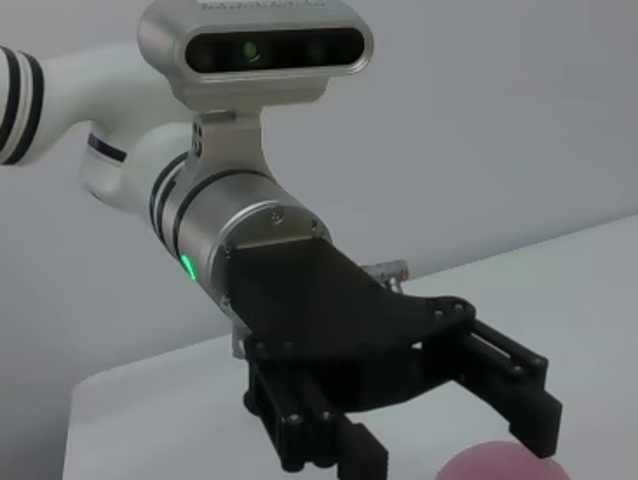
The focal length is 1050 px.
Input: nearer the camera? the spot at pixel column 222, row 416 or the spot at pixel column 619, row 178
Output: The spot at pixel column 222, row 416.
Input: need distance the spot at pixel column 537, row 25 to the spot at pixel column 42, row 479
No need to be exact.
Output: 56 cm.
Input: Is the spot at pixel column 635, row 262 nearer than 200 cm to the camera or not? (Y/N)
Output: Y.
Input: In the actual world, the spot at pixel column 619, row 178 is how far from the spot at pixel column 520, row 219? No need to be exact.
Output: 10 cm.
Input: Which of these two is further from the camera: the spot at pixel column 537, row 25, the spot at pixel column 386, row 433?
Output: The spot at pixel column 537, row 25.
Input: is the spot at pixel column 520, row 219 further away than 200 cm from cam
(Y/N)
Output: N.
